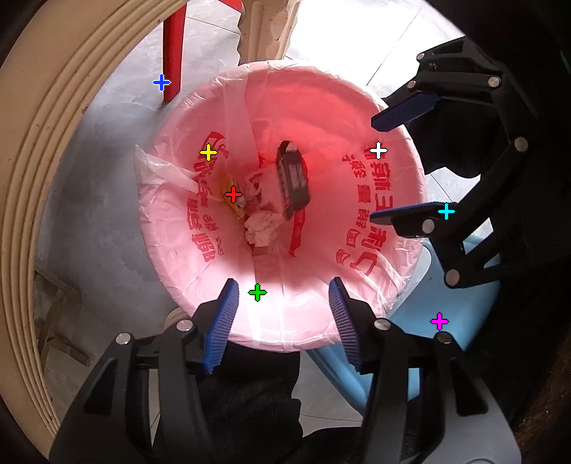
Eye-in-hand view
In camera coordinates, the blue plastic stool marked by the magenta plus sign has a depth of 215 mm.
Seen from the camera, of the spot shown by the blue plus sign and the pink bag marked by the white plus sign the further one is the spot shown by the blue plus sign.
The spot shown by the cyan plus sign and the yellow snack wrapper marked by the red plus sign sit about 305 mm from each other.
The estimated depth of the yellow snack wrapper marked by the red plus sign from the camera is 338 mm.
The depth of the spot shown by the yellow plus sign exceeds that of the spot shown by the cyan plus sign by 140 mm.
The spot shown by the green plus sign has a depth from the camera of 249 mm.
